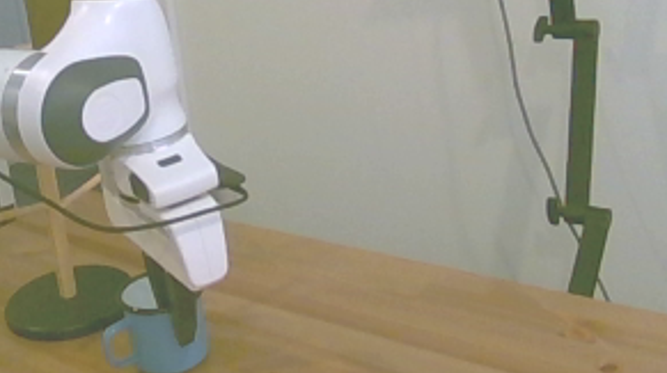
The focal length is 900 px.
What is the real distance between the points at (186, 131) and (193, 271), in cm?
12.7
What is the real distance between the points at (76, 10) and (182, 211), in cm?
19.2
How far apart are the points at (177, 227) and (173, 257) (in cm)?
5.1
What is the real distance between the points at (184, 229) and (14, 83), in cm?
18.5
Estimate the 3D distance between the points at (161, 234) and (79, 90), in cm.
17.7
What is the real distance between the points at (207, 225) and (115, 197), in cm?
16.5
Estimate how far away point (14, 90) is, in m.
0.711
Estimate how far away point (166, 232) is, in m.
0.798
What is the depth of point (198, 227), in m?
0.760
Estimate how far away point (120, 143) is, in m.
0.726
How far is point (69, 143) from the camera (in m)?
0.697
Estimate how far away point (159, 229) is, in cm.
80.8
